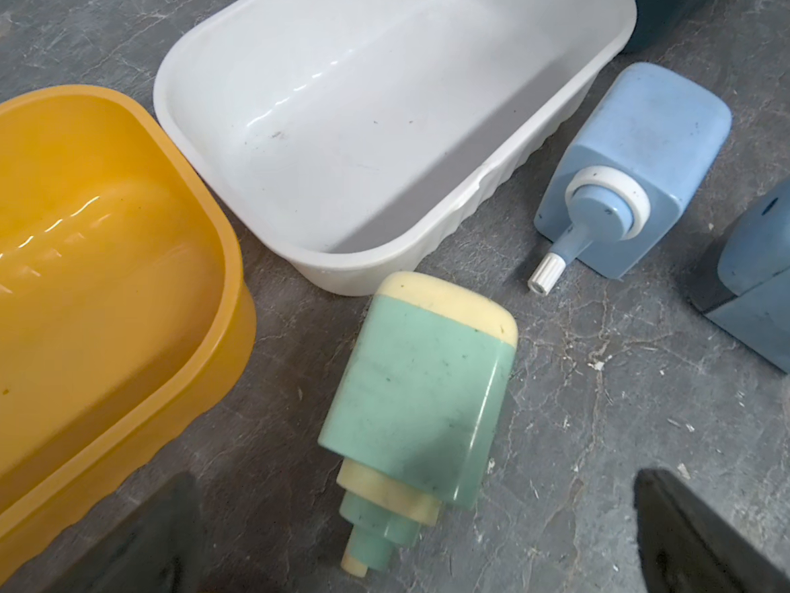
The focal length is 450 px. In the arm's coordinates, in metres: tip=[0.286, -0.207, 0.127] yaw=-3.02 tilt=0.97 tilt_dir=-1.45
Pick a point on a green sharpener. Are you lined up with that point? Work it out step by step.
Green sharpener: pixel (425, 392)
Going straight down, the gripper lands at: (411, 503)
Gap right in the picture ≈ 0.005 m
Gap up in the picture ≈ 0.029 m
Picture right, in the arm's axes = (cos(yaw), sin(yaw)) = (cos(-3.02), sin(-3.02)) = (-0.993, -0.121)
Picture up, in the arm's axes = (-sin(yaw), cos(yaw)) = (0.121, -0.993)
Move = gap right × picture right + gap up × picture up = 0.005 × (-0.993, -0.121) + 0.029 × (0.121, -0.993) = (-0.001, -0.029) m
Target = tip + move = (0.286, -0.207) + (-0.001, -0.029) = (0.285, -0.236) m
Distance to move = √((-0.001)² + (-0.029)²) = 0.029 m
Lined up (within 0.02 m)? 0.029 ≥ 0.02, so no
